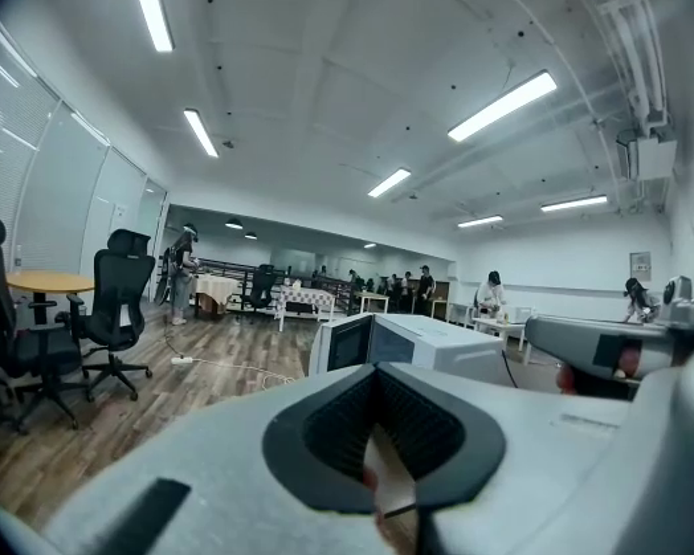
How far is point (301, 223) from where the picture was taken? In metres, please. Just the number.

4.544

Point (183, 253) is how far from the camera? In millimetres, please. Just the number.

2829

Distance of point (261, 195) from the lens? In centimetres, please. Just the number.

420.9

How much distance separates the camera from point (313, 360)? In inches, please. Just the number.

21.6

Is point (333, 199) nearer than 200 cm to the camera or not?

nope

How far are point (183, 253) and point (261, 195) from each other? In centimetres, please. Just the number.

214.9

